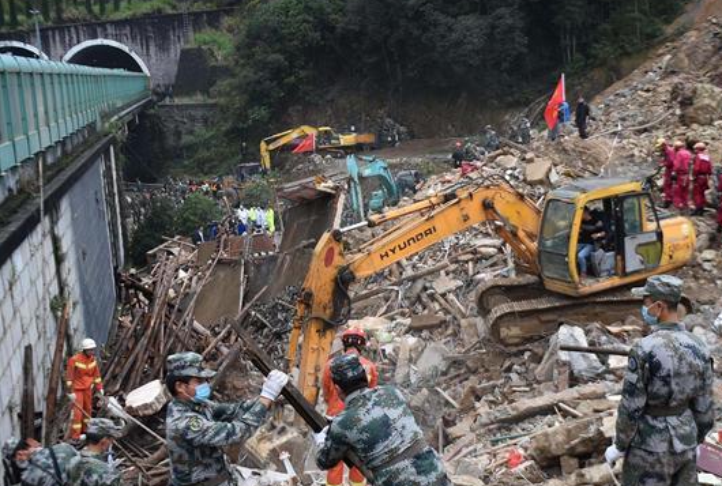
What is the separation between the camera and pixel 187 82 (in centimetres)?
4746

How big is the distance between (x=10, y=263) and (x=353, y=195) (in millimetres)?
9100

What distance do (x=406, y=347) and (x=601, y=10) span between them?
28867 mm

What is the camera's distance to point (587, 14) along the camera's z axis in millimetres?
35241

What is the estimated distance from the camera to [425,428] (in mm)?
9089

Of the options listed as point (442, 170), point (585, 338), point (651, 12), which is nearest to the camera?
point (585, 338)

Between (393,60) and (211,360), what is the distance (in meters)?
30.4

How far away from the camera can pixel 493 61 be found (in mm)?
36409

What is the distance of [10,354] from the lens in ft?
30.3

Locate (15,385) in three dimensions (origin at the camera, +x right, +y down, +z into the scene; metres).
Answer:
(-3.85, 1.62, 9.28)

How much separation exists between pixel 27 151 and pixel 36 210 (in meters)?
1.80

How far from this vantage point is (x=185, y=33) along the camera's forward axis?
49.1 meters

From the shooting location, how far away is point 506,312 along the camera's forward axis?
33.2 feet

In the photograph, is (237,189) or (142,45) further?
(142,45)

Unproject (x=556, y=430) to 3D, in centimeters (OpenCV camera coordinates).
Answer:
(159, 153, 630)

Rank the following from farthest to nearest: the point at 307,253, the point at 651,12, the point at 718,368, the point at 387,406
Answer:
the point at 651,12
the point at 307,253
the point at 718,368
the point at 387,406

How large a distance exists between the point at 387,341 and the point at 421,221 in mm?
2834

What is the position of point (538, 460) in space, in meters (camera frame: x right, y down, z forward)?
(1.46, 1.79, 6.36)

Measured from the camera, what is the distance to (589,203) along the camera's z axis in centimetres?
988

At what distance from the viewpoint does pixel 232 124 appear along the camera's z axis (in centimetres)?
4243

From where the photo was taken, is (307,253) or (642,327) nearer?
(642,327)

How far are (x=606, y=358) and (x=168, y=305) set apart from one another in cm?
858
